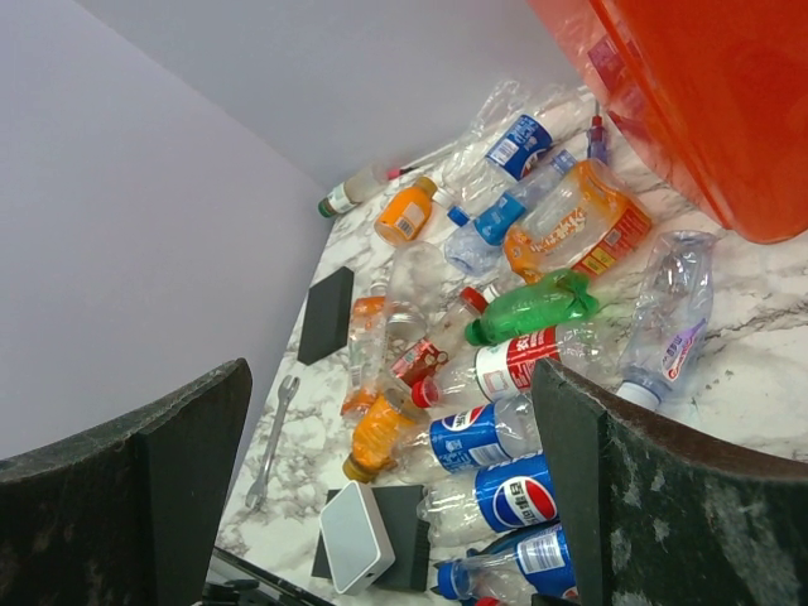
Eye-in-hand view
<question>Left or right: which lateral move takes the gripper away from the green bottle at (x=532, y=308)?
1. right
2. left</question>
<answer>2.</answer>
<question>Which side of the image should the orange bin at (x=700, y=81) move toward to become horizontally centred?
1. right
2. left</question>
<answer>2.</answer>
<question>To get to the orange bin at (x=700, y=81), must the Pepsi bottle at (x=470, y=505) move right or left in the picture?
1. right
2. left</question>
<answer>1.</answer>
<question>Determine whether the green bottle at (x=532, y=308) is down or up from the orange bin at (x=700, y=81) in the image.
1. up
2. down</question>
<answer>2.</answer>
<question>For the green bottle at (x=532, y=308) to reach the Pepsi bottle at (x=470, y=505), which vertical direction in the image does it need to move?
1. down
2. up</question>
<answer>1.</answer>
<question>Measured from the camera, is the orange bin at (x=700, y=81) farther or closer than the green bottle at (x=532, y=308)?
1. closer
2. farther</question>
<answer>1.</answer>
